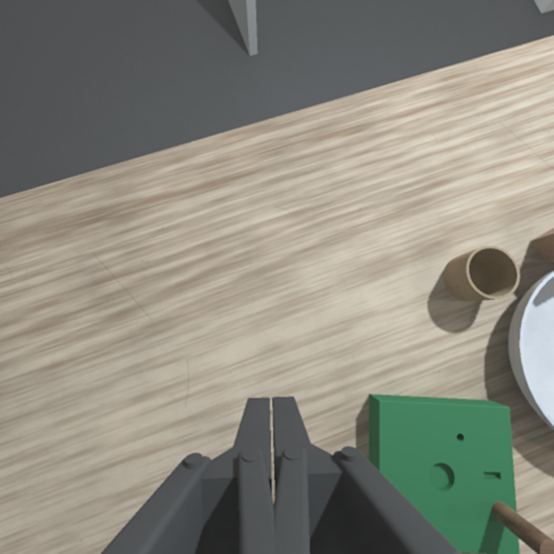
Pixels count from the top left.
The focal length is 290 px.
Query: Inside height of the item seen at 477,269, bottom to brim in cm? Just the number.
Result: 2.3
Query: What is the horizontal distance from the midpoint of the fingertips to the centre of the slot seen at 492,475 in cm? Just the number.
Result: 14.9
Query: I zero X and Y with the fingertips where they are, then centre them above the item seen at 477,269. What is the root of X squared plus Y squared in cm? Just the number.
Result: 16.6
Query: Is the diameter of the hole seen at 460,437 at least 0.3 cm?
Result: yes
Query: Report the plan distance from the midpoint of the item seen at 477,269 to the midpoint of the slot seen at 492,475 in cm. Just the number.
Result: 12.8
